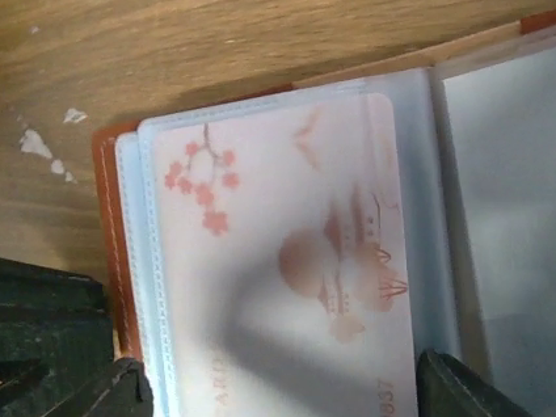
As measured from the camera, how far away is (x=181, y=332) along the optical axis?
11.3 cm

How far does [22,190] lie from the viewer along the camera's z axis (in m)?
0.156

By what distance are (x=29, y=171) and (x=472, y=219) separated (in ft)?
0.419

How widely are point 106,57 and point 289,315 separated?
85 mm

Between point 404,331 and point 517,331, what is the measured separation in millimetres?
18

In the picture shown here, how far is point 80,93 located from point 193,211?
0.193 ft

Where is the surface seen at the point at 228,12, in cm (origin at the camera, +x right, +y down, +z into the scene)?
(-1.1, -4.4, 11.6)

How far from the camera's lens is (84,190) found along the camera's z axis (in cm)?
14.3

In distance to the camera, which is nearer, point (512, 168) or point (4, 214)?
point (512, 168)

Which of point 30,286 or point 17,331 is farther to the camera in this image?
point 30,286

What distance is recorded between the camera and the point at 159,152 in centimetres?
11.1

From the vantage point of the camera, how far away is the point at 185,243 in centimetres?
11.0

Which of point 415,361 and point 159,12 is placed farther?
point 159,12

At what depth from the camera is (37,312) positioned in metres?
0.114

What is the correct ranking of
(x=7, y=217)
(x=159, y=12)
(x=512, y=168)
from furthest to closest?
(x=7, y=217)
(x=159, y=12)
(x=512, y=168)

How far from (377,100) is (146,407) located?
71 mm

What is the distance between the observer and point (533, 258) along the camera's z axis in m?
0.082

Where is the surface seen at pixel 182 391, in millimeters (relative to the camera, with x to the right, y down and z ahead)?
(-21, 41, 114)

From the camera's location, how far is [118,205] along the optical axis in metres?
0.126

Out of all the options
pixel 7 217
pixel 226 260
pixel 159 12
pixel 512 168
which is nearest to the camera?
pixel 512 168

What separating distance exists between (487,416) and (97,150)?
0.358 feet

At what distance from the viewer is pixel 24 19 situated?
0.150 m

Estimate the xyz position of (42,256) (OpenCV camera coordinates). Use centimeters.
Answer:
(-7.1, 1.4, 15.4)
